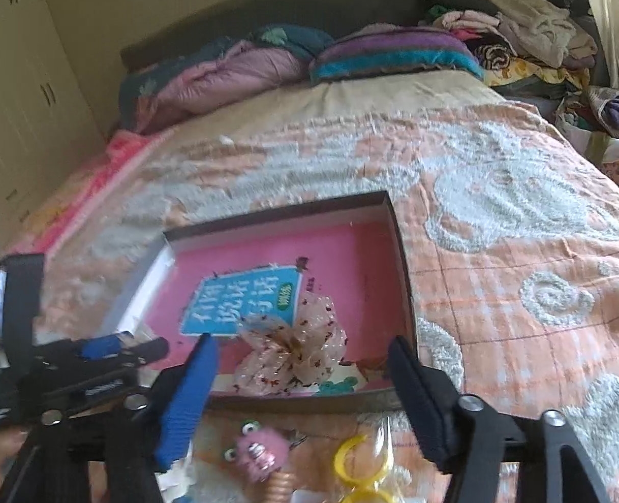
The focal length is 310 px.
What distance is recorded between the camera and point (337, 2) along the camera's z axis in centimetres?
142.7

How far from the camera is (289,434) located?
197 mm

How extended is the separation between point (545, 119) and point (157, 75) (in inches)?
70.51

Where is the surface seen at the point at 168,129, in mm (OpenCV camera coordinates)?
(-592, -519, 1153)

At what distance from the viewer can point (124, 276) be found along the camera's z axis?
40.2 cm

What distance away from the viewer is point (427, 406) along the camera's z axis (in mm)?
76

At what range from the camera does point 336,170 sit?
0.472m

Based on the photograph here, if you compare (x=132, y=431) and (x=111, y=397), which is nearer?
(x=132, y=431)

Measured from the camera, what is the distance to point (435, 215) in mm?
333

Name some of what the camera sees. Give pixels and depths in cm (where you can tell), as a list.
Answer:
- packet (361,487): 14.1 cm
- pink monster hair tie (259,451)

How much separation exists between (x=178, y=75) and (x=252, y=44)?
13.55 inches

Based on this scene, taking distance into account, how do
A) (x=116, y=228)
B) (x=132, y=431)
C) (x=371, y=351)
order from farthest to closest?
(x=116, y=228)
(x=371, y=351)
(x=132, y=431)

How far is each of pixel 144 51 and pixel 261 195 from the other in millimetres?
2194

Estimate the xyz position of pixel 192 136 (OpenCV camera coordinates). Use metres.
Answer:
(-0.390, -0.389, 0.951)

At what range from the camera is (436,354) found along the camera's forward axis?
0.698 feet

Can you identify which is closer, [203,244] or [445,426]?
[445,426]

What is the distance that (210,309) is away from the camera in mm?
306

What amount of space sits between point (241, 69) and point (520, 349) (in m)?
1.321
